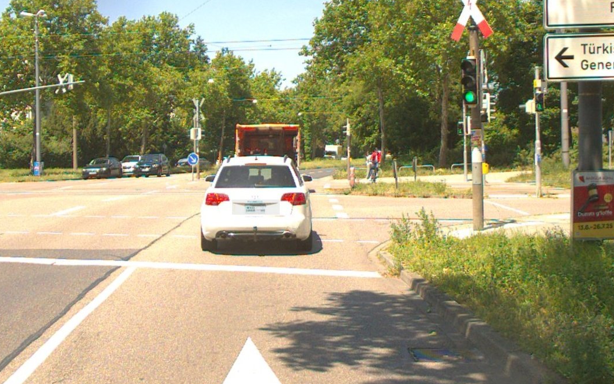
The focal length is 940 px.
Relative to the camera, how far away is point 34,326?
27.2 ft

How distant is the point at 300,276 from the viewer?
11855 mm

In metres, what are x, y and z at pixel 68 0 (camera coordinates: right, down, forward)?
(-17.43, -13.31, 67.34)

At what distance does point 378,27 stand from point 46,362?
5587 cm

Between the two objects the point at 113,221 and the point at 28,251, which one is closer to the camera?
the point at 28,251

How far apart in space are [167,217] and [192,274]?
30.6 ft

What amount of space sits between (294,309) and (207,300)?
0.96 m

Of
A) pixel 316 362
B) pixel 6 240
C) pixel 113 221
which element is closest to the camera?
pixel 316 362

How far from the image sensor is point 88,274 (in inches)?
463

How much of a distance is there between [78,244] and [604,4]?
9012 millimetres

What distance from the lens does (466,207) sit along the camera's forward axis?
22829 mm

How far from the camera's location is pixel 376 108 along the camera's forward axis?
71095 mm

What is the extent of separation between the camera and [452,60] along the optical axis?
5554 cm

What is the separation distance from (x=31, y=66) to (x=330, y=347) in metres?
71.9

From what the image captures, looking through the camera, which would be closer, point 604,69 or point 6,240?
point 604,69

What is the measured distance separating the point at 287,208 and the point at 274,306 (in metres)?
4.44

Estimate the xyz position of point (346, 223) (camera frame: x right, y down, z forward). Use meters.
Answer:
(0.80, 0.61, 19.24)

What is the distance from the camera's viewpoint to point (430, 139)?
69.6m

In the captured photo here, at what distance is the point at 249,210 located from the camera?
13.7 metres

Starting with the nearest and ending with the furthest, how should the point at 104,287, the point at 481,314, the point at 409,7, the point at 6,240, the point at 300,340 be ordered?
the point at 300,340 < the point at 481,314 < the point at 104,287 < the point at 6,240 < the point at 409,7

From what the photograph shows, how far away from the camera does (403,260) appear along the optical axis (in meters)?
12.1

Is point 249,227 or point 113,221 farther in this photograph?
point 113,221

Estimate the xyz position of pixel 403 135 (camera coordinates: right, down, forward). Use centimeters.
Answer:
(703, -392, 6915)
